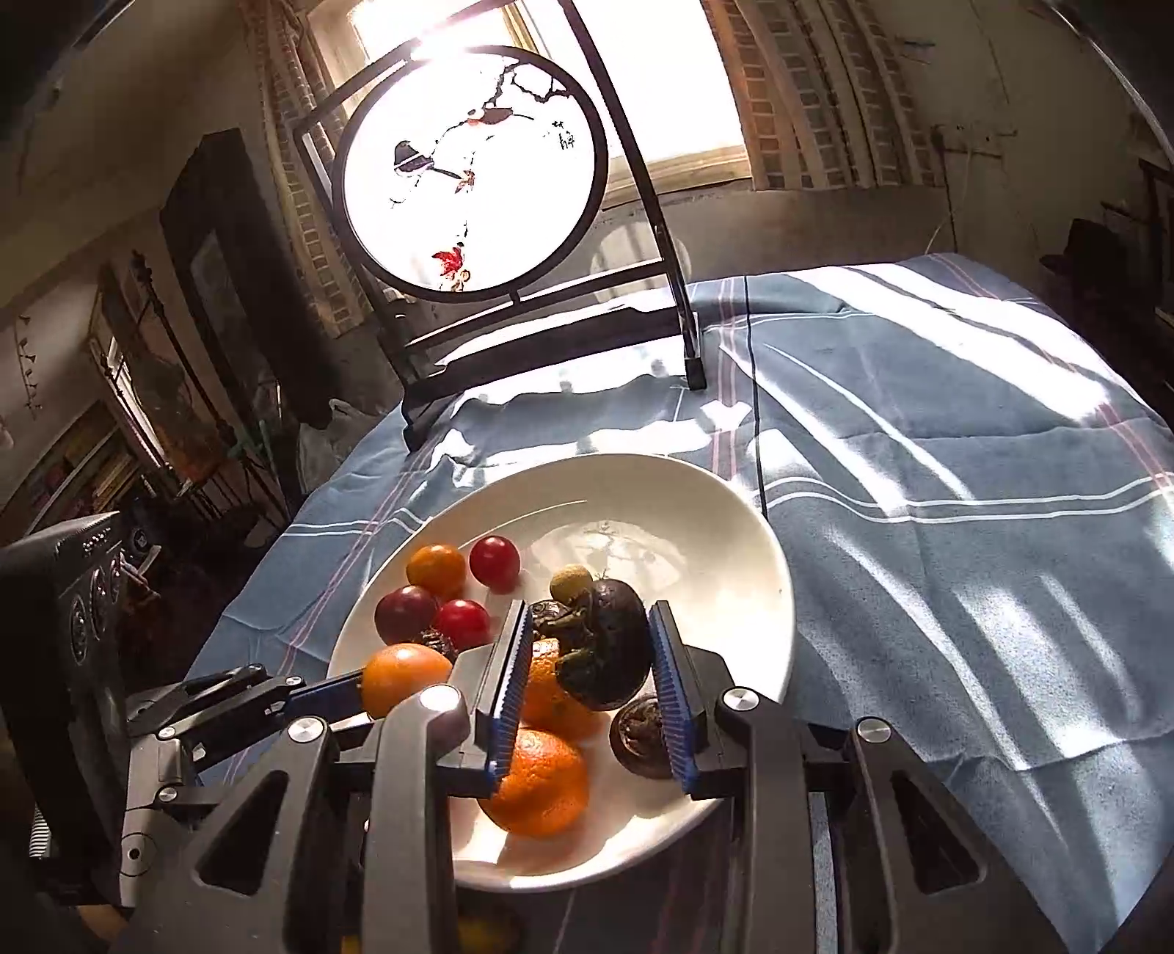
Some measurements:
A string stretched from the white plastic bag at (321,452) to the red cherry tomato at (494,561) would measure 1162 millimeters.
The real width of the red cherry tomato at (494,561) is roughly 31 millimeters.
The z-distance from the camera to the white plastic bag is 1148 millimeters.
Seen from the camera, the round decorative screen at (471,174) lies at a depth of 362 millimeters.
